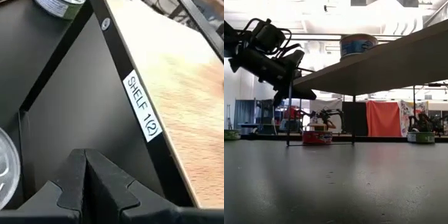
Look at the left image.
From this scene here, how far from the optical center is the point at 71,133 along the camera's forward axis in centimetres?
27.2

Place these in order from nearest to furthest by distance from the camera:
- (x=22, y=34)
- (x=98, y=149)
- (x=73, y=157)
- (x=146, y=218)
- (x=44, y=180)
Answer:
(x=146, y=218)
(x=73, y=157)
(x=44, y=180)
(x=98, y=149)
(x=22, y=34)

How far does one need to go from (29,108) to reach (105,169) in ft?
0.622

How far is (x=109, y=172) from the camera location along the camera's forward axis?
0.262 ft

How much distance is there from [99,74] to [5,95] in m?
0.160

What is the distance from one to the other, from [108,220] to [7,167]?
12.3 centimetres

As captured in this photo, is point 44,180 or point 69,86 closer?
point 44,180

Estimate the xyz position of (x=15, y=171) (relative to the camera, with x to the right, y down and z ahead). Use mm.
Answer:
(-68, 43, 168)

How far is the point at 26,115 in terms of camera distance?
0.248 metres

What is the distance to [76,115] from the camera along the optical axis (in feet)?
0.962

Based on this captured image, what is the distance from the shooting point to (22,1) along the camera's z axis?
14.43 inches

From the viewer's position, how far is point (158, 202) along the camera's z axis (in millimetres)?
64

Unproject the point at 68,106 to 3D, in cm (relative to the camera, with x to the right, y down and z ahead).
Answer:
(-5.3, -0.6, 29.4)

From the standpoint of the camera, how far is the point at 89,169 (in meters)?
0.085

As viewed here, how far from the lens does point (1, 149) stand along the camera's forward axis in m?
0.169

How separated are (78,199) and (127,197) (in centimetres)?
1.2

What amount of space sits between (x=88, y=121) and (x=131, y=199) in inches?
9.37

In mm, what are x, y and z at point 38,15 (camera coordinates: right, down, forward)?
(-111, -147, 369)

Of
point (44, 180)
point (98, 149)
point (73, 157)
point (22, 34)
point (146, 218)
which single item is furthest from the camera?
point (22, 34)

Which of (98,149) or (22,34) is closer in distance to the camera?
(98,149)

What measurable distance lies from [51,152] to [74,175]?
6.89 inches

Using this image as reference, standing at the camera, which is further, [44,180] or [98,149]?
[98,149]

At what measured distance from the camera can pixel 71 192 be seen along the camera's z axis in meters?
0.065
